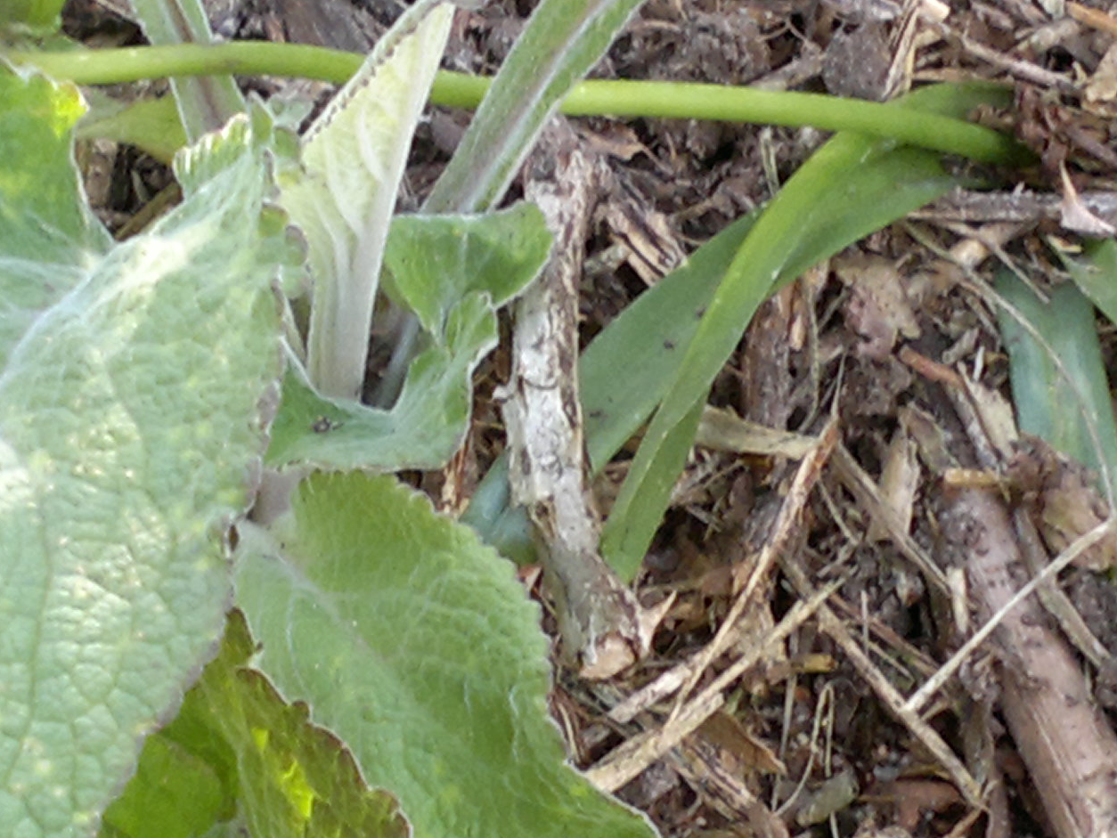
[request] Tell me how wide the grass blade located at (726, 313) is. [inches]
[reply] ~0.3 inches
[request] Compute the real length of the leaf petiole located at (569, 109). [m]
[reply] ~0.084 meters
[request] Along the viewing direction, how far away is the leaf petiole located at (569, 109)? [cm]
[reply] ~25.2 centimeters
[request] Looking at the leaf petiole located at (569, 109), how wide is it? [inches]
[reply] ~0.1 inches
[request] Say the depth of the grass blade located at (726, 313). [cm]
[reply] ~25.0 centimeters
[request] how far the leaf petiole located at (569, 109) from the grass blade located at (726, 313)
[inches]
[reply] ~0.9 inches
